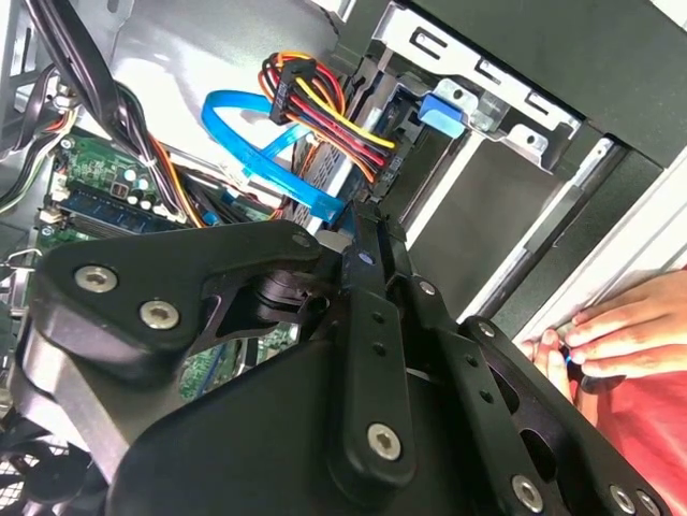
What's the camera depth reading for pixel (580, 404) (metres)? 0.46
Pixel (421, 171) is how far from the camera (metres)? 0.17
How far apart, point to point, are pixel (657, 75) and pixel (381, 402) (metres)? 0.15
